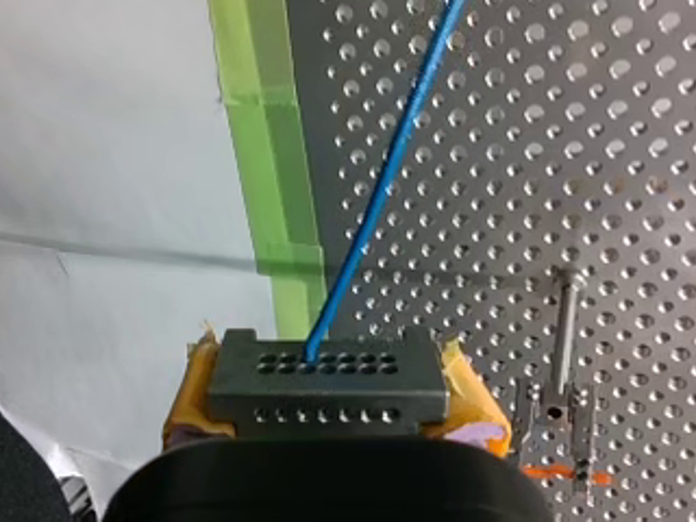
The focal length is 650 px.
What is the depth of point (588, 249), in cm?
36.6
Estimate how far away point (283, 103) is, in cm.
39.7
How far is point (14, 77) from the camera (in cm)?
46.9
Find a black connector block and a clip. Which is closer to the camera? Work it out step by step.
Black connector block: at (329, 381), depth: about 11.4 cm
Clip: at (564, 359), depth: about 30.8 cm
Depths: 11.4 < 30.8
Answer: black connector block
